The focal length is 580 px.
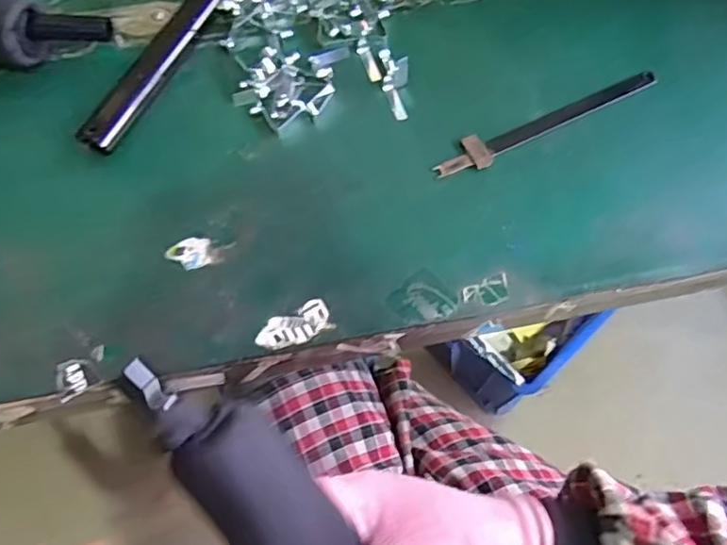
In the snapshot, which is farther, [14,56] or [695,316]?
[695,316]

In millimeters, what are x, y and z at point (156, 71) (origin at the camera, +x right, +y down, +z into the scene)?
(-141, -138, 412)

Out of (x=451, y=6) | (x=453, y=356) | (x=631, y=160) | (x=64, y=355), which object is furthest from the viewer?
(x=453, y=356)

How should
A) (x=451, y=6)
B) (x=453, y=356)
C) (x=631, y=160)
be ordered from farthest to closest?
(x=453, y=356)
(x=451, y=6)
(x=631, y=160)

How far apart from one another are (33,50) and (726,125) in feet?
1.564

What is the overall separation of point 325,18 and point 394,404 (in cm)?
30.7

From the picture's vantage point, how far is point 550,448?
996 millimetres

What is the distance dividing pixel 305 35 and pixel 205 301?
0.672 ft

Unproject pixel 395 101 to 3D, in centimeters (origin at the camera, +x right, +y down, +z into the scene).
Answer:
(2.3, -11.8, 40.3)

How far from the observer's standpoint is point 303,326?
0.346 metres

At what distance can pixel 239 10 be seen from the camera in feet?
1.419

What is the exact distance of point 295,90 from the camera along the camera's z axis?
0.398m

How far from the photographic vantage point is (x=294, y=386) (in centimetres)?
45.3

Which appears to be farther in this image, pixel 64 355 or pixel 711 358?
pixel 711 358

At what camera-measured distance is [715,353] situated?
105.9 centimetres

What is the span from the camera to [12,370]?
34.5 centimetres

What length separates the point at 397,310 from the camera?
346mm

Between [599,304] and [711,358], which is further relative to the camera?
[711,358]

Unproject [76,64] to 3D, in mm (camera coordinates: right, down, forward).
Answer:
(-199, -145, 426)

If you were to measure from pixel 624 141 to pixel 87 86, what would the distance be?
371 millimetres

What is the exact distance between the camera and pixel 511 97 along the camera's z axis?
40.6 centimetres

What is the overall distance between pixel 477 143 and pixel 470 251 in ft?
0.252

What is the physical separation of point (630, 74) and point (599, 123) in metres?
0.048
